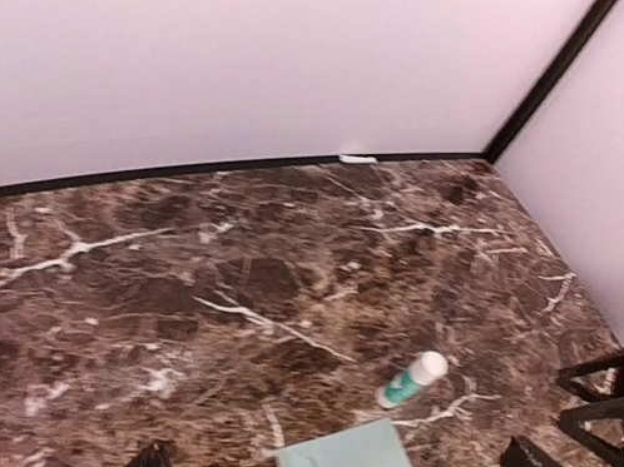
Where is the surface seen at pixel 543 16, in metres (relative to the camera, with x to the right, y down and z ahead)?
(0.391, -0.373, 0.597)

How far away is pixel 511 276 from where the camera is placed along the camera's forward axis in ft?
2.007

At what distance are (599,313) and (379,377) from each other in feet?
1.640

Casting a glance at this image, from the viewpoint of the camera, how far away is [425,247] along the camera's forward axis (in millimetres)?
579

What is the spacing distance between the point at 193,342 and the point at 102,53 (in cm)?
29.4

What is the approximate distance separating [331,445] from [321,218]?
0.280 metres

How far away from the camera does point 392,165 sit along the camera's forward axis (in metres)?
0.678

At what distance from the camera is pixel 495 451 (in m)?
0.404

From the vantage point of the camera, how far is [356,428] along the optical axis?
0.374 meters

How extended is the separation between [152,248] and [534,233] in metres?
0.646

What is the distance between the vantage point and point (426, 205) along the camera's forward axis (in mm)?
643

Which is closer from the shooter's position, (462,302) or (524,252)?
(462,302)

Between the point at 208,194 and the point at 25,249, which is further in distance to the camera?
the point at 208,194

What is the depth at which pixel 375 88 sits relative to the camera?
58.6 cm

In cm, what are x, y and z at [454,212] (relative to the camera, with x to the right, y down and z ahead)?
(22.7, -3.4, 66.1)

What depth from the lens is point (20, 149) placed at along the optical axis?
39.5 centimetres

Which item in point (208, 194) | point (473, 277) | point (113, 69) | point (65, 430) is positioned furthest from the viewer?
point (473, 277)

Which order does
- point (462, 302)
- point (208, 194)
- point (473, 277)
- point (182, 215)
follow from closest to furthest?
point (182, 215)
point (208, 194)
point (462, 302)
point (473, 277)

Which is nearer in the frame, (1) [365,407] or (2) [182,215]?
(1) [365,407]

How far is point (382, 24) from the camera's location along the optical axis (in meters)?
0.497

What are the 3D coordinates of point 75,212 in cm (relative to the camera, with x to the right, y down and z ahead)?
(-25.4, -2.4, 41.5)

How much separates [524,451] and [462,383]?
412 millimetres

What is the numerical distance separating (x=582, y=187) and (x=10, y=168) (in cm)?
92.2
